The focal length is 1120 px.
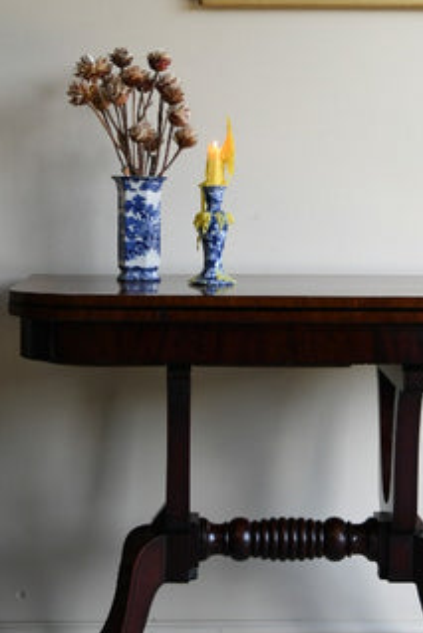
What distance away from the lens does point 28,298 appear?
7.06ft

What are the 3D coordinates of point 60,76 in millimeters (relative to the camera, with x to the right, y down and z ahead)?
(-367, -583, 2695)

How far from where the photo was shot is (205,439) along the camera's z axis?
2.77 meters

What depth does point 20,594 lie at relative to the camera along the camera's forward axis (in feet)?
9.13

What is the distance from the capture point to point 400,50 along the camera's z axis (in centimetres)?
268

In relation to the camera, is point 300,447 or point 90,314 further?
point 300,447

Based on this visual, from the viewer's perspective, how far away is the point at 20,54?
2.69 meters

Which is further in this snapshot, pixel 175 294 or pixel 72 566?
pixel 72 566

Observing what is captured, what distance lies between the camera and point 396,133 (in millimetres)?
2701

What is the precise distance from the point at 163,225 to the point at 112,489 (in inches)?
25.9

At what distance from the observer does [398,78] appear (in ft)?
8.82

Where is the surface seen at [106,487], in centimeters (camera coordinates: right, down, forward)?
(-26, 41, 278)

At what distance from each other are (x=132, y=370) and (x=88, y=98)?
694mm

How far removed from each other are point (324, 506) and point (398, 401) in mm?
504

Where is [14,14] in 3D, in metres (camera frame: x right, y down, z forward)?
(-0.48, -0.73, 2.68)

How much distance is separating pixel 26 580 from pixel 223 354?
97 cm

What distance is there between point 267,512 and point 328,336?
767mm

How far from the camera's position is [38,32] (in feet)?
8.81

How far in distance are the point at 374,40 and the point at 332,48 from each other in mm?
103

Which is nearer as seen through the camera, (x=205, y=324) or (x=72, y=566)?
(x=205, y=324)

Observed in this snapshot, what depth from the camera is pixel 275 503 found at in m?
2.77
